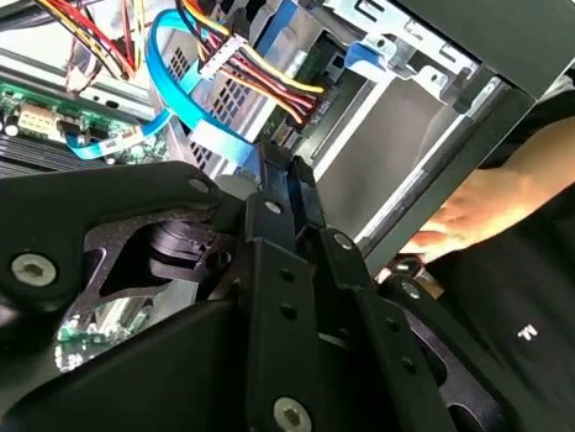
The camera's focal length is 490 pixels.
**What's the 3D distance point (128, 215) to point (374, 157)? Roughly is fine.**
About 8 in, straight-line.

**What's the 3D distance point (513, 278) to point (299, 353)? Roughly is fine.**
About 25 in, straight-line.

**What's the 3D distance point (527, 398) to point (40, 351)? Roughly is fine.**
About 4 in, straight-line.

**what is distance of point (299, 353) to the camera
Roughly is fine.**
The camera is 3 in from point (299, 353).

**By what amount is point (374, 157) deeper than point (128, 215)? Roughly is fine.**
8 in farther.

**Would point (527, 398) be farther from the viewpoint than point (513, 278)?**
No

